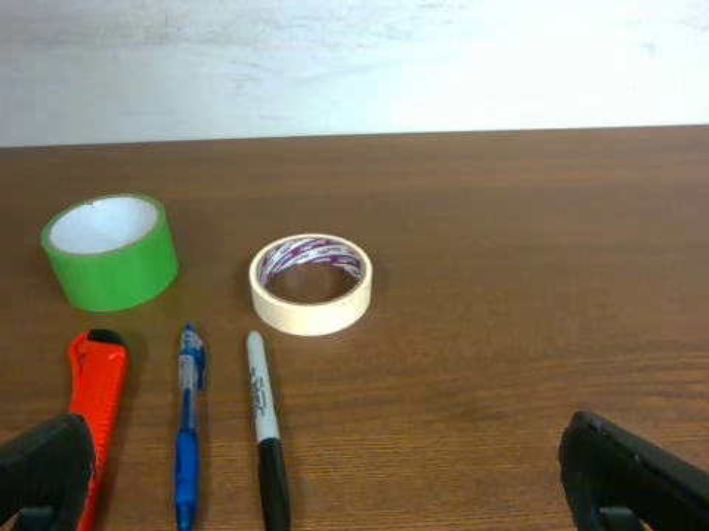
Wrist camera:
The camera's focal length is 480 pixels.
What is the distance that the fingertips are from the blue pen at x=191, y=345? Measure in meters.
0.240 meters.

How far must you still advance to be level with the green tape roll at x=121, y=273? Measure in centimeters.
22.9 centimeters.

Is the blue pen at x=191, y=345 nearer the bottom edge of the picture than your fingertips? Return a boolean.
False.

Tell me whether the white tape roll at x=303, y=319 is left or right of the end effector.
Left.

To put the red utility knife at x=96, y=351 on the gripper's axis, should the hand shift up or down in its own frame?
Down.

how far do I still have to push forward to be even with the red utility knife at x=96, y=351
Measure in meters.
0.178 meters.

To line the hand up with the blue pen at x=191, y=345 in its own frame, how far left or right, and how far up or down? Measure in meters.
Left by 0.092 meters, down by 0.114 meters.

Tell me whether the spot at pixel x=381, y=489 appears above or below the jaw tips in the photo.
Below.

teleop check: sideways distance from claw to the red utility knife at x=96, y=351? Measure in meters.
Left by 0.149 meters.

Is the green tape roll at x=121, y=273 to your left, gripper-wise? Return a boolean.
True

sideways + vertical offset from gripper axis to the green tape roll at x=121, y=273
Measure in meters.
Left by 0.147 meters, down by 0.080 meters.

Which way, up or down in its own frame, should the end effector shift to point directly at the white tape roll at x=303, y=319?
Down.

